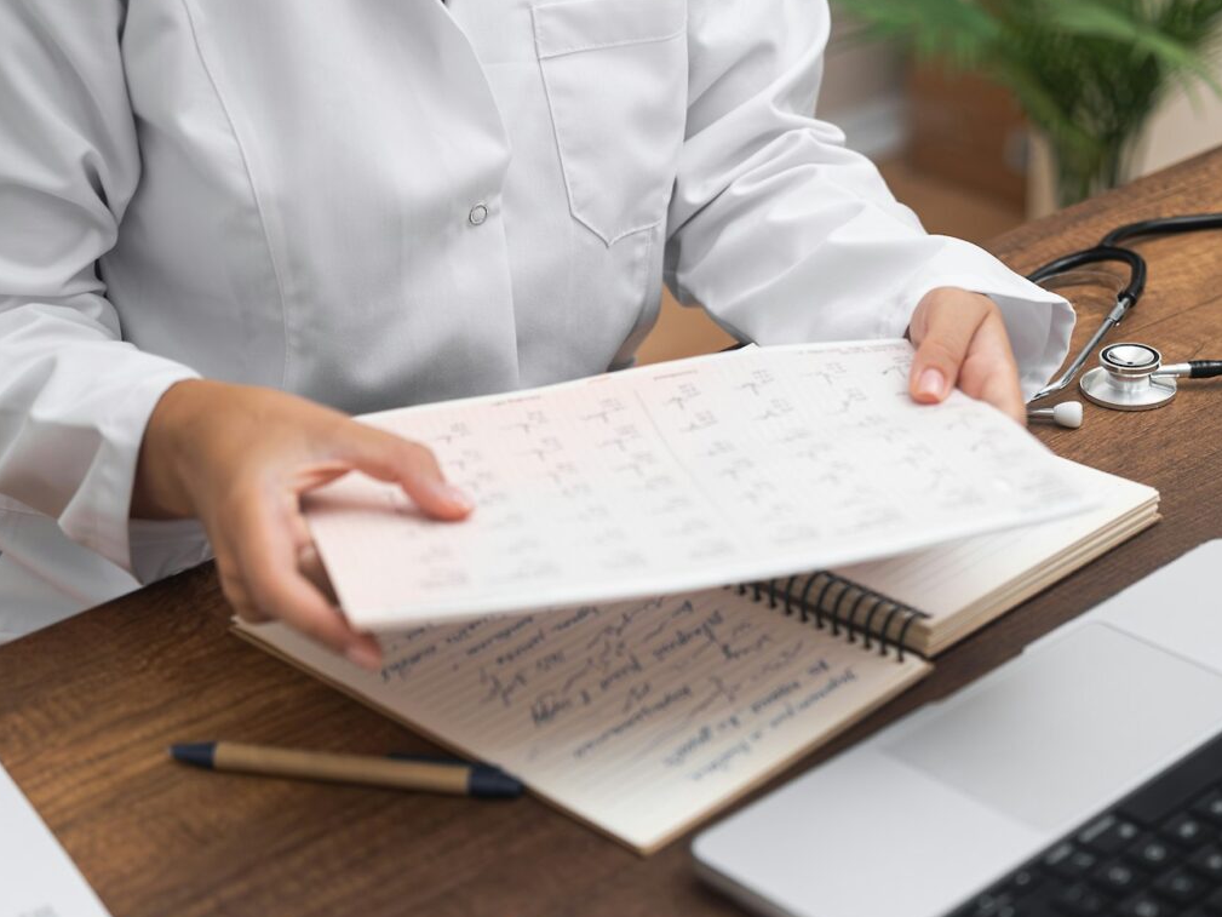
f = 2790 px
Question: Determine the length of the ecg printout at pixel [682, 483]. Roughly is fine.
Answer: about 273mm

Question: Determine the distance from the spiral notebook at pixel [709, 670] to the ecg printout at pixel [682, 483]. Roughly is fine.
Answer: about 74mm

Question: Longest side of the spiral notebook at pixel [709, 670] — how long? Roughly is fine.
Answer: about 340mm

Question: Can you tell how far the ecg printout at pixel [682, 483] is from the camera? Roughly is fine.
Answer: about 1009mm

